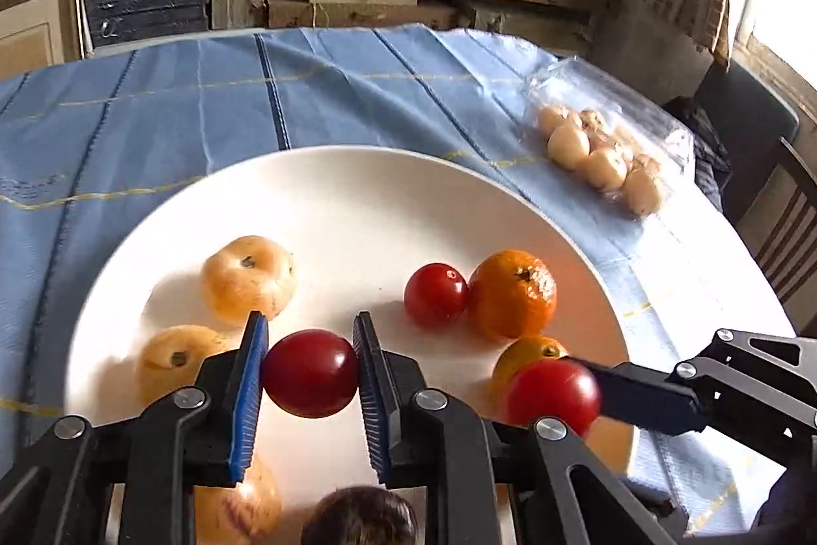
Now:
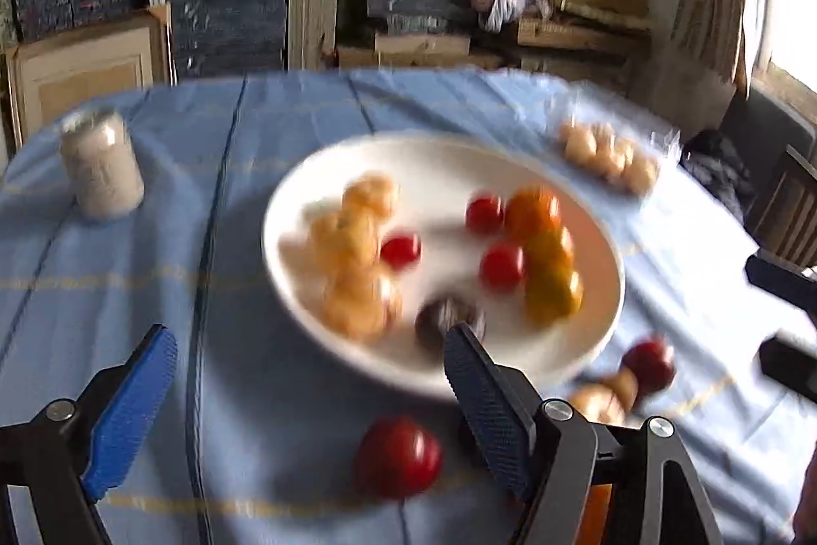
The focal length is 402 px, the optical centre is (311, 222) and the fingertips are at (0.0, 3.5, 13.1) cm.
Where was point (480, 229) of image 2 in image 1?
[428, 320]
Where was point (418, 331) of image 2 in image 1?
out of view
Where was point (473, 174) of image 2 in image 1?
[421, 210]
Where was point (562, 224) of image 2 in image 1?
[556, 308]
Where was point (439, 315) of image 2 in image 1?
[342, 542]
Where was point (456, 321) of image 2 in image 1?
out of view
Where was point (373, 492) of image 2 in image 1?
out of view
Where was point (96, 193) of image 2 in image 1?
out of view
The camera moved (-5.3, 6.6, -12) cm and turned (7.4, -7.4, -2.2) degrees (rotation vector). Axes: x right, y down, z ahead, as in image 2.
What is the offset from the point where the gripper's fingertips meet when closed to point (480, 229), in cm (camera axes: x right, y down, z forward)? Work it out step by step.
Same point in image 1: (428, 320)
Lens distortion: small
Without the rotation = (428, 320) rotated by (-7.4, 7.4, 2.2) degrees = (488, 390)
Disparity in y = 390 - 229 = 161 px
Pixels from centre = 390 - 222 = 168 px
Depth = (focal length · move down - pixels from centre · move ahead) / disparity = (402 · 6.6 - 168 · (-12)) / 161 = (2653.2 - (-2016)) / 161 = 4669.2 / 161 = 29.0 cm
Right of the camera ≈ 12.9 cm
Down from the camera ≈ 0.6 cm
Offset = (right, down, depth) - fingertips = (12.9, 0.6, 29.0) - (0.0, 3.5, 13.1) = (12.9, -2.9, 15.9) cm
Is that point where the fingertips would close? no
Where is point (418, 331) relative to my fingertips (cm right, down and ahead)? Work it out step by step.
Same point in image 1: out of view, so can't triangulate
Depth by eye ≈ 20.3 cm
Right of the camera ≈ 5.7 cm
Down from the camera ≈ 5.8 cm
Offset = (right, down, depth) - fingertips = (5.7, 5.8, 20.3) - (0.0, 3.5, 13.1) = (5.7, 2.3, 7.2) cm
Is that point where the fingertips would close? no
